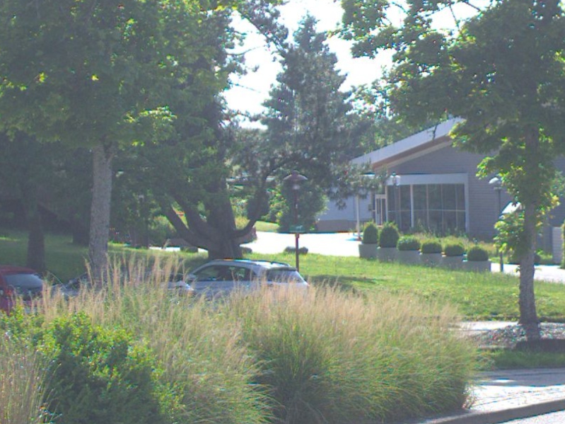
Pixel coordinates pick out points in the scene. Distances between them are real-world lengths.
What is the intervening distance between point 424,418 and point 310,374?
323 cm

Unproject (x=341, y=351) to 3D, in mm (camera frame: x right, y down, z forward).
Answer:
(471, 1101, 19296)

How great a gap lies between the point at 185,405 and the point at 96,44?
50.6ft

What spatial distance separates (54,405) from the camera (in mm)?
13228

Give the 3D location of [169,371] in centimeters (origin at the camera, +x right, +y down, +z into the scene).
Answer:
(-70, 98, 1501)

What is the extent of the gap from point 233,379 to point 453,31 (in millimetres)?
28976

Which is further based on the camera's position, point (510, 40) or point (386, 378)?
point (510, 40)

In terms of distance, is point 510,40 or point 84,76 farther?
point 510,40

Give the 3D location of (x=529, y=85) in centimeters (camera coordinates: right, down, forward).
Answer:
(446, -227, 4370)

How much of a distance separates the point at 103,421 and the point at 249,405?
1.84m

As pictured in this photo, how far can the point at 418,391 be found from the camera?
21.5 metres

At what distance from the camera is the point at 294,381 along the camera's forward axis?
1895cm

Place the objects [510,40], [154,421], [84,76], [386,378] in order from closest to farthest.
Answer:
[154,421], [386,378], [84,76], [510,40]

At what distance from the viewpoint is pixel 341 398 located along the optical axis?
18991mm

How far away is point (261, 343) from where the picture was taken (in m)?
19.3

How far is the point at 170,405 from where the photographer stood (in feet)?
49.4

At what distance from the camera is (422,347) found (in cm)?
2179

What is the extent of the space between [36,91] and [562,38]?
14.9 metres

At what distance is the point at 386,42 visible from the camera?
44658mm

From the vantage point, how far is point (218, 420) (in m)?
15.7

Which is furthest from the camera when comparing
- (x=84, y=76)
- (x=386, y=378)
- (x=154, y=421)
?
(x=84, y=76)

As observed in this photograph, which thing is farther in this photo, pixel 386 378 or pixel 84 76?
pixel 84 76

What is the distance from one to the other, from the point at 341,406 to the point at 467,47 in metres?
25.7
